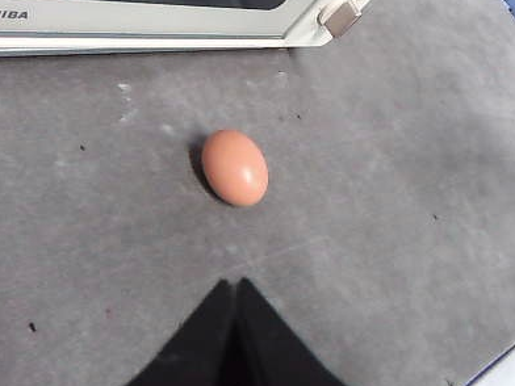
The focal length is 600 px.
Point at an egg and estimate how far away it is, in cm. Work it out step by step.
Location: (233, 158)
Edge pixels: (235, 130), (235, 205)
Apparent size = 205 − 130 = 75 px
True size ≈ 5.5 cm
Distance = focal length × true size ÷ apparent size = 600 × 5.5 ÷ 75 = 44.0 cm
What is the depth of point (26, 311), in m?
0.318
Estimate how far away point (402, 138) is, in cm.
61.6
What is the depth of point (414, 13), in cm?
79.6
